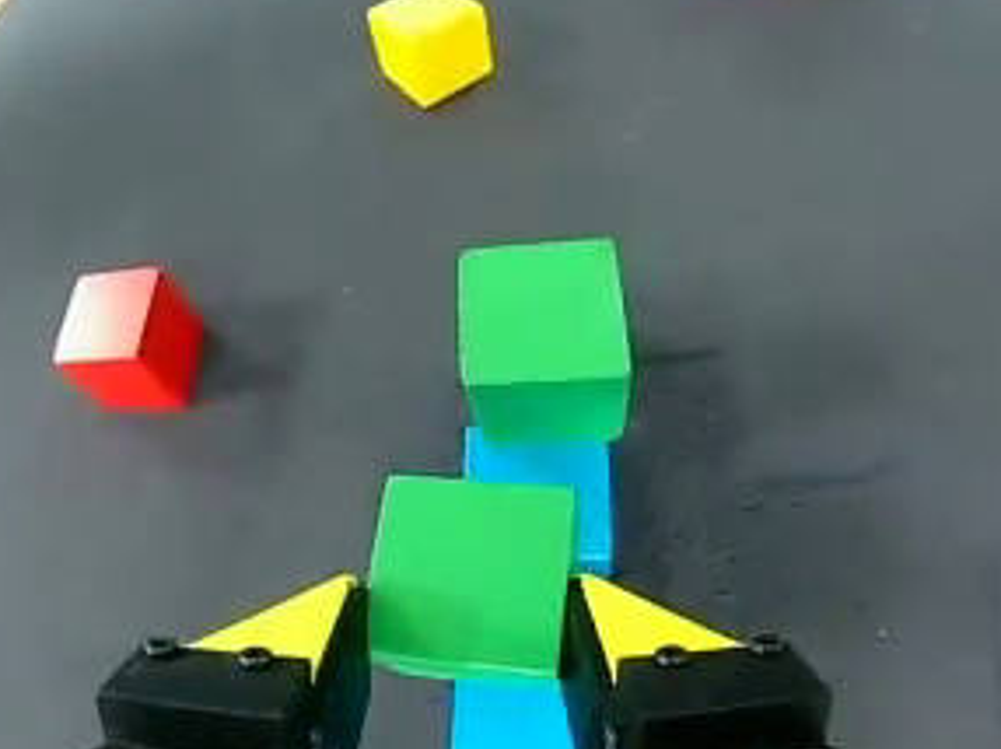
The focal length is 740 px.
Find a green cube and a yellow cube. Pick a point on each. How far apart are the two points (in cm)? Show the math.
Green cube: at (544, 306), depth ≈ 13.6 cm
Yellow cube: at (435, 43), depth ≈ 23.8 cm
Difference in the image plane ≈ 9.5 cm
Depth difference = 23.8 - 13.6 = 10.2 cm
Total distance = sqrt(difference in the image plane^2 + depth difference^2) = sqrt(9.5^2 + 10.2^2) = 13.9 cm
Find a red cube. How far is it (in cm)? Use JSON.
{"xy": [131, 344], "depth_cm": 17.9}
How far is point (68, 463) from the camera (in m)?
0.196
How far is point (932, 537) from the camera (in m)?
0.155
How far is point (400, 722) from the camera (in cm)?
15.0
